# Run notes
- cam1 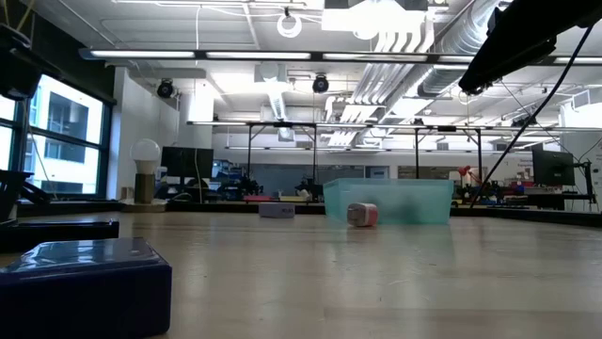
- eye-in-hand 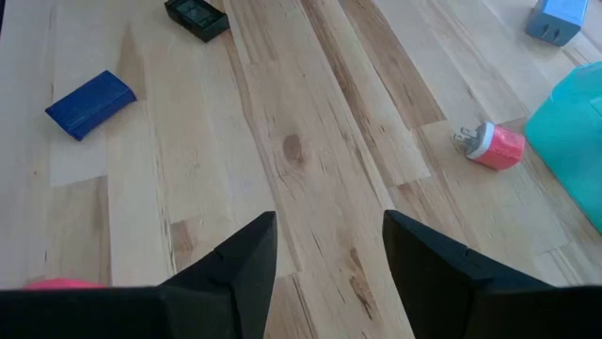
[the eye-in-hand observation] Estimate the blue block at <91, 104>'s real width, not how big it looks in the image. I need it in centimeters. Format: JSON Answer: {"value_cm": 3.6}
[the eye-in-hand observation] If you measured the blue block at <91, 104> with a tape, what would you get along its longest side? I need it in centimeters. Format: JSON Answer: {"value_cm": 6.2}
